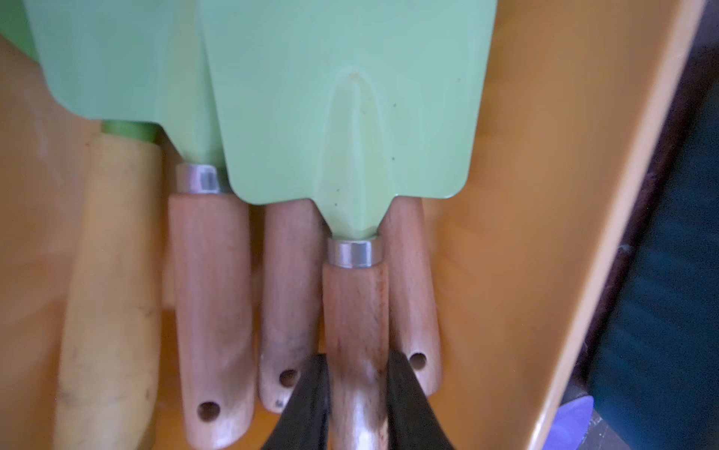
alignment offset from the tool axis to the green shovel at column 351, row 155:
Left 0.2 cm / up 7.2 cm
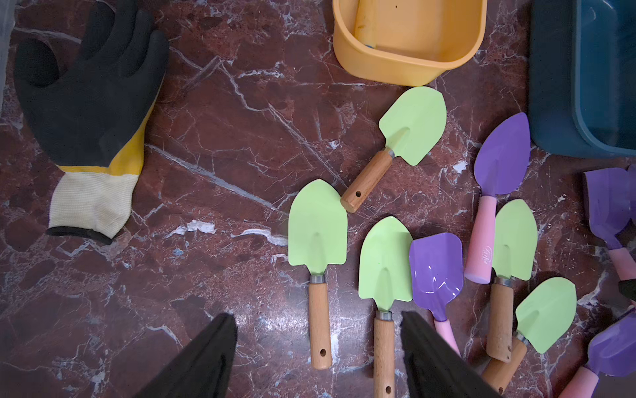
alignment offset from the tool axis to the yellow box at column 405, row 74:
Right 10.2 cm / up 9.1 cm
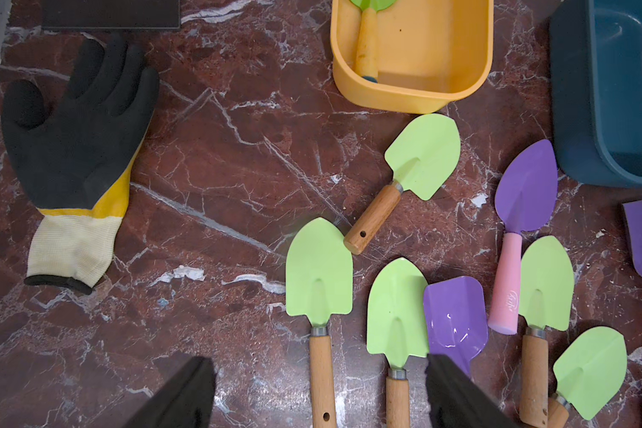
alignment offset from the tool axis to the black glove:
Left 22.8 cm / up 1.7 cm
